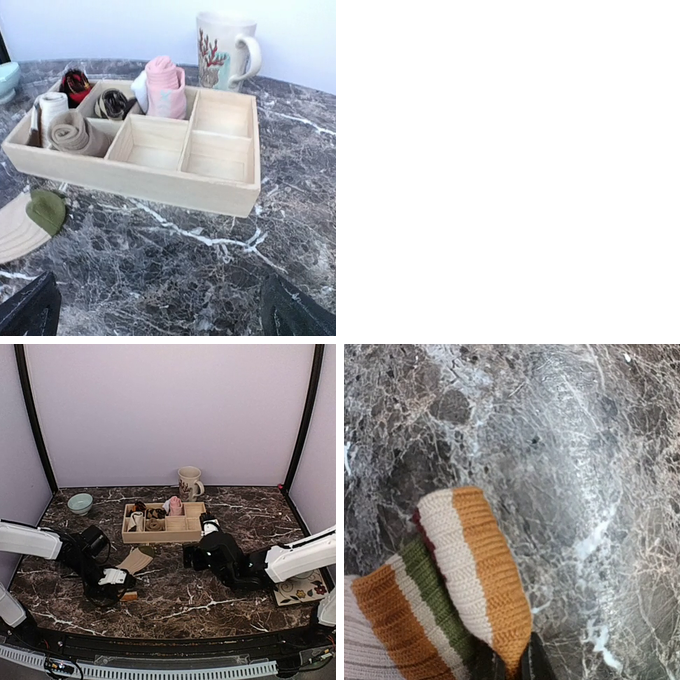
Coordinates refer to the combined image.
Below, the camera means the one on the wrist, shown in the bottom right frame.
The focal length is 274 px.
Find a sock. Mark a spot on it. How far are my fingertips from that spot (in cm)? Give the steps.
Where the fingertips would meet: at (514, 644), depth ≈ 9.2 cm
Sock: at (458, 578), depth ≈ 8.2 cm
Forward = object depth − fingertip depth = 8.2 − 9.2 = -1.0 cm
Right of the fingertips ≈ -1.8 cm
Down from the fingertips ≈ -2.9 cm
Straight-line distance = √(forward² + right² + down²) = √((-1.0)² + (-1.8)² + (-2.9)²) = 3.6 cm
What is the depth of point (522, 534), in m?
0.104
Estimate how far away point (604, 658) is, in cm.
10.1
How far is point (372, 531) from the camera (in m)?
0.102
